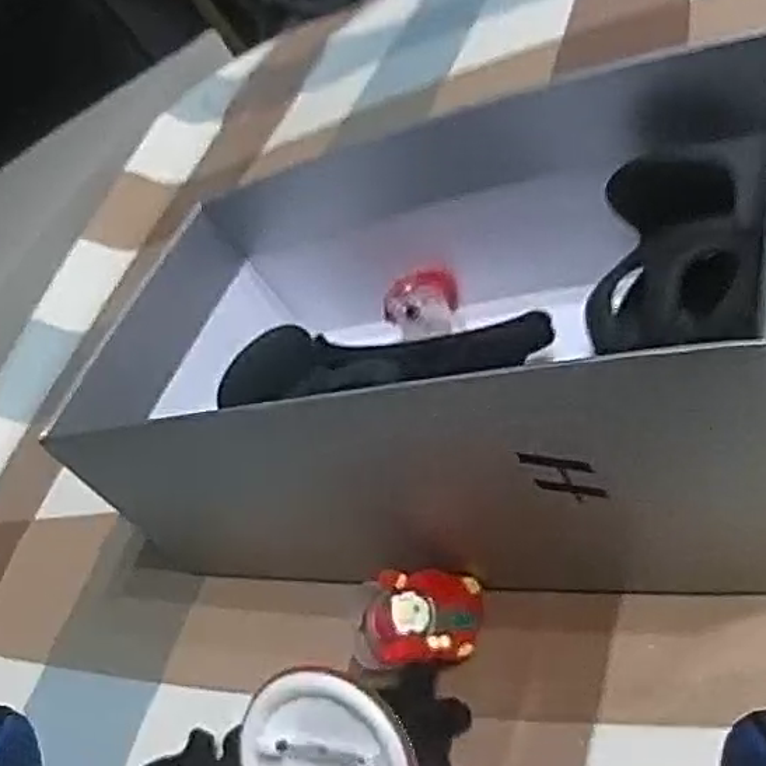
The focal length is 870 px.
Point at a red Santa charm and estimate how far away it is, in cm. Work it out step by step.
Location: (420, 615)
Opposite edges: (422, 570), (422, 664)
Size in pixels = 664 - 570 = 94 px
True size: about 1.9 cm
Depth = focal length * true size / size in pixels = 870 * 1.9 / 94 = 17.6 cm
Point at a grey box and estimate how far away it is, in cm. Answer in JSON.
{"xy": [678, 469], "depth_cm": 12.9}
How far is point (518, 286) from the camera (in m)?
0.237
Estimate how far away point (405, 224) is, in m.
0.236
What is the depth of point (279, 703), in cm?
16.8
